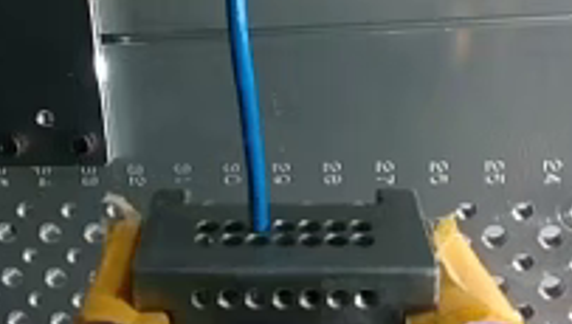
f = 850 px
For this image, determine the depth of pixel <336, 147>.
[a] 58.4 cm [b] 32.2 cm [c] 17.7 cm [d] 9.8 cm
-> b
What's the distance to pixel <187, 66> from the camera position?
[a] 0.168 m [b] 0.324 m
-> b
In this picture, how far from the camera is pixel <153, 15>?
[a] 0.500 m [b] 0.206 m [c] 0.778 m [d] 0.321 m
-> d
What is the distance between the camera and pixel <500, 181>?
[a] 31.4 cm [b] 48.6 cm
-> a
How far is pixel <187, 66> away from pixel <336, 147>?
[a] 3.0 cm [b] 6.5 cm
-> b
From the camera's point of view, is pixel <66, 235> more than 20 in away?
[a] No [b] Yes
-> a
